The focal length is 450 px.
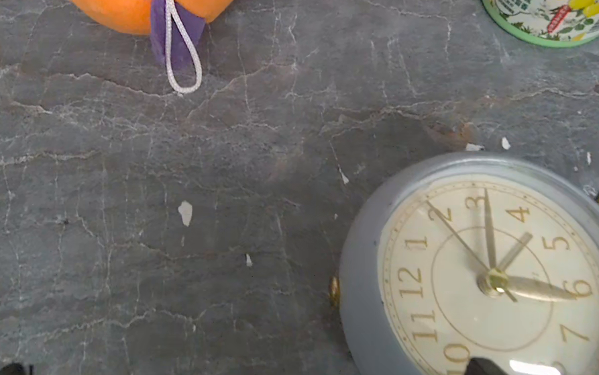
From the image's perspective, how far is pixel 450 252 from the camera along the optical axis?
134 millimetres

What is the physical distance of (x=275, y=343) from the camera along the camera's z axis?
17.5cm

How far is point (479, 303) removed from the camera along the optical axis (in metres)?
0.133

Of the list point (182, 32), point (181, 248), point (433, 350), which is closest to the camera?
point (433, 350)

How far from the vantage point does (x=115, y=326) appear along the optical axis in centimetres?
17.5

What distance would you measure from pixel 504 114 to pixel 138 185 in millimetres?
166

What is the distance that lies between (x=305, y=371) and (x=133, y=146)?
11.5cm

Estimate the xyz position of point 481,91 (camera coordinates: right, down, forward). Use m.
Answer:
(0.082, -0.042, 0.215)

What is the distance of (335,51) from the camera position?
0.723ft

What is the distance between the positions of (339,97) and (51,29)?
0.156m

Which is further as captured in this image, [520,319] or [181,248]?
[181,248]

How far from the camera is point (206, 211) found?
19.1cm

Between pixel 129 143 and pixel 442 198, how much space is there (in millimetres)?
137

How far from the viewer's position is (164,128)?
0.669 feet

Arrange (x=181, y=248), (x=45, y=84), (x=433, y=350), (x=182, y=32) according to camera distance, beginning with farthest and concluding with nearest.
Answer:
1. (x=45, y=84)
2. (x=181, y=248)
3. (x=182, y=32)
4. (x=433, y=350)

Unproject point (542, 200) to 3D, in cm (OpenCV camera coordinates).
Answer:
(6.9, 0.2, 14.1)

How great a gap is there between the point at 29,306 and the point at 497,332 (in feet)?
0.551

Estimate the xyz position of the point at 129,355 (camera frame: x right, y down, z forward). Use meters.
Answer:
(-0.066, 0.059, 0.172)

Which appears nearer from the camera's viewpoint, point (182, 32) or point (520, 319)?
point (520, 319)

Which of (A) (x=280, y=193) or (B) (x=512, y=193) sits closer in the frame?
(B) (x=512, y=193)

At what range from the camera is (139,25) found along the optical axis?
17.6 centimetres

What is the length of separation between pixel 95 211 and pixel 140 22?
0.258ft

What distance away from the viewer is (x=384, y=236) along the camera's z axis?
0.139 metres
